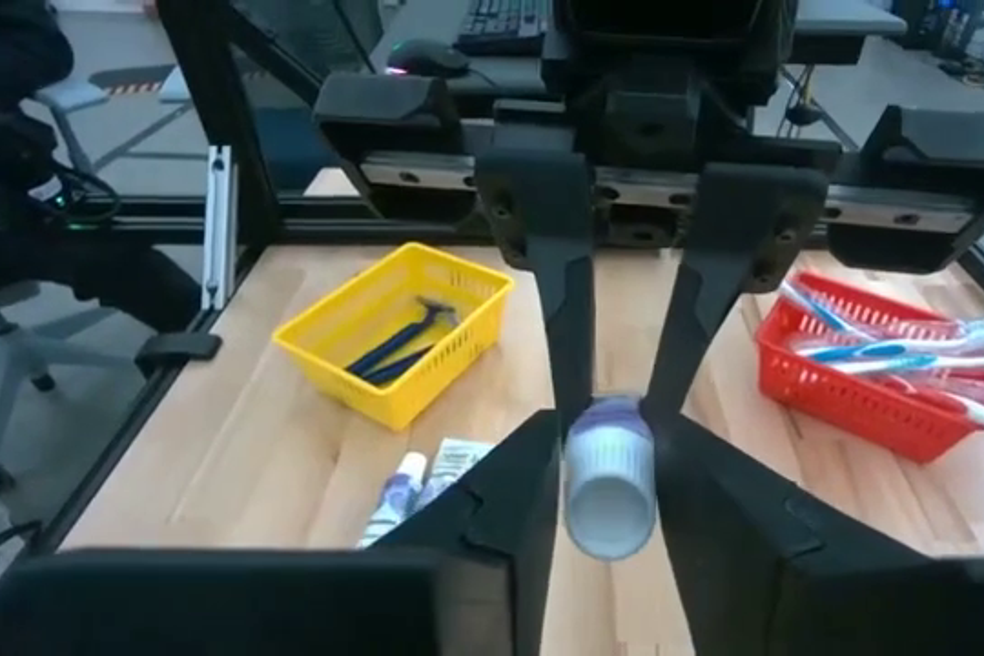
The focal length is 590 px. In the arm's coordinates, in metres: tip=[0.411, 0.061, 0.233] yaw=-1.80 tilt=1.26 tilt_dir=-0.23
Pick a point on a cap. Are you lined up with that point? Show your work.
Cap: pixel (609, 511)
Spot straight below the gripper: (618, 431)
Gap right in the image ≈ -0.002 m
Gap up in the image ≈ -0.016 m
Image right, in the arm's axes = (cos(yaw), sin(yaw)) = (cos(-1.80), sin(-1.80)) = (-0.227, -0.974)
Image up, in the arm's axes = (-sin(yaw), cos(yaw)) = (0.974, -0.227)
Move = gap right × image right + gap up × image up = -0.002 × (-0.227, -0.974) + (-0.016) × (0.974, -0.227) = (-0.015, 0.006) m
Target = tip + move = (0.411, 0.061) + (-0.015, 0.006) = (0.396, 0.067) m
Length of the move = √((-0.015)² + 0.006²) = 0.016 m
Lined up (within 0.02 m)? 0.016 < 0.02, so yes
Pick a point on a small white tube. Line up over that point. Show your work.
Small white tube: pixel (403, 485)
Spot straight below the gripper: (618, 431)
Gap right in the image ≈ -0.107 m
Gap up in the image ≈ 0.154 m (measured parallel to the ground, though from here the point appears below the landing spot)
Image right, in the arm's axes = (cos(yaw), sin(yaw)) = (cos(-1.80), sin(-1.80)) = (-0.227, -0.974)
Image up, in the arm's axes = (-sin(yaw), cos(yaw)) = (0.974, -0.227)
Move = gap right × image right + gap up × image up = -0.107 × (-0.227, -0.974) + 0.154 × (0.974, -0.227) = (0.174, 0.069) m
Target = tip + move = (0.411, 0.061) + (0.174, 0.069) = (0.585, 0.130) m
Length of the move = √(0.174² + 0.069²) = 0.187 m
Lined up before moving (within 0.02 m)? 0.187 ≥ 0.02, so no
